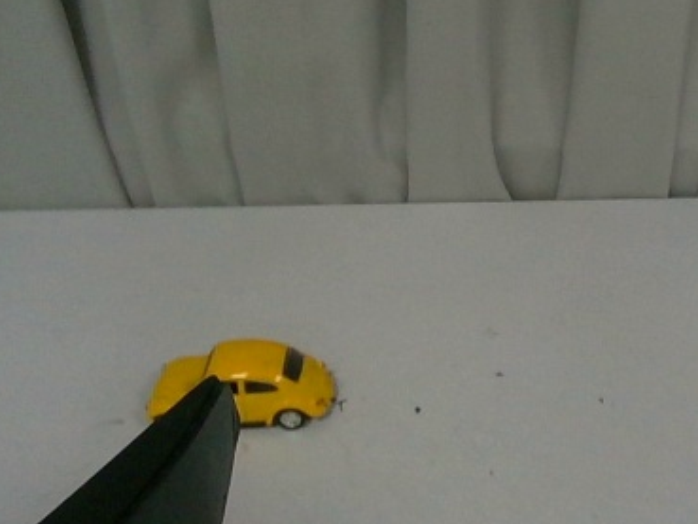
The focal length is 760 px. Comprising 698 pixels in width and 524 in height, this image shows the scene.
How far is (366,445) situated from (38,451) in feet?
0.617

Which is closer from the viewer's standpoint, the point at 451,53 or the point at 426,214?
the point at 451,53

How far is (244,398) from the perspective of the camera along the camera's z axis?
1.415 feet

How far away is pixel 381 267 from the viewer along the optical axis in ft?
2.014

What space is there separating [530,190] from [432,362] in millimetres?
200

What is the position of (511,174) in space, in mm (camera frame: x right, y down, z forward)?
(134, -72, 606)

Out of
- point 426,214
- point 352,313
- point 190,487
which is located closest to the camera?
point 190,487

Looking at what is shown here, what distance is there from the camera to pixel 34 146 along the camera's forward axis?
2.058 ft

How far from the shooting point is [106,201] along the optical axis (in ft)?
2.145

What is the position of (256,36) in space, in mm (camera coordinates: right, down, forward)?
(-66, -163, 548)

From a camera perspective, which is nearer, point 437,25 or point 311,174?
point 437,25

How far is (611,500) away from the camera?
0.388 meters

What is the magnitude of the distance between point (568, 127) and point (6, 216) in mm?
507

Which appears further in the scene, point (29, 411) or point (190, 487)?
point (29, 411)

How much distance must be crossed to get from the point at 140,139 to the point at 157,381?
0.209m

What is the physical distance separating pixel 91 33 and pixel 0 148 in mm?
127

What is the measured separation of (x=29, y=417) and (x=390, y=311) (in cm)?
23.9

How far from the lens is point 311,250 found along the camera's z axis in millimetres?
641

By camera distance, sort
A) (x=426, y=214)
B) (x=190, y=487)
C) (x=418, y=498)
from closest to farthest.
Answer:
(x=190, y=487), (x=418, y=498), (x=426, y=214)

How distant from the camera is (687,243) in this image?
0.606 m

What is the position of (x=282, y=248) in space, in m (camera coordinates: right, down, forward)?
(-0.054, -0.012, 0.646)

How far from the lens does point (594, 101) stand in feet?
1.826

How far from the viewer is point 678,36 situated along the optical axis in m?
0.518
